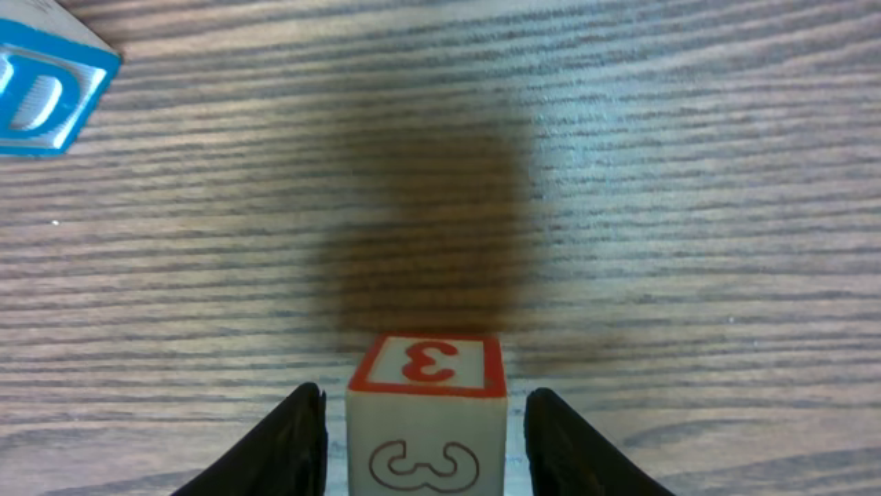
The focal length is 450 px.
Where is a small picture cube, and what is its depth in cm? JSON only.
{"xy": [427, 394], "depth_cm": 7.7}
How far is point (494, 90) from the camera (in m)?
0.098
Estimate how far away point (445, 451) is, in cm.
7.8
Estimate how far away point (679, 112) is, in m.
0.096
